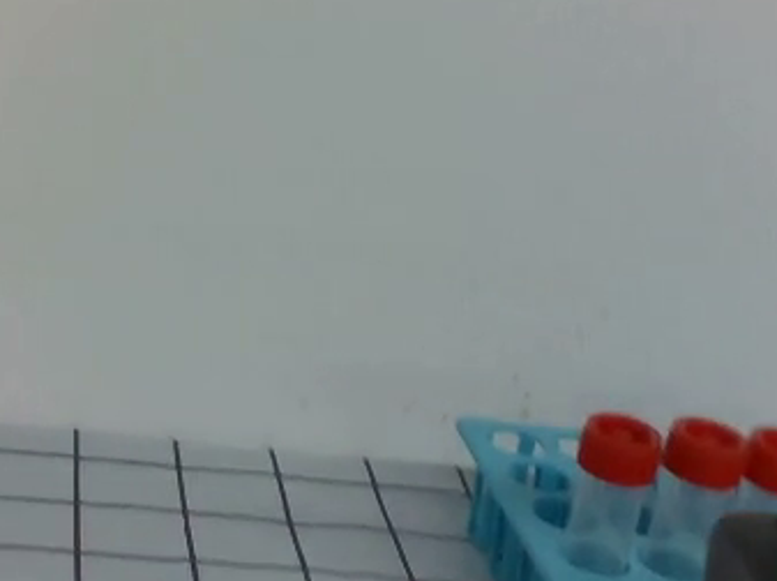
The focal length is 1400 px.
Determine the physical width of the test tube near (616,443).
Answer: 2.4 cm.
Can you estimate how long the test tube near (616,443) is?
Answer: 5.9 cm.
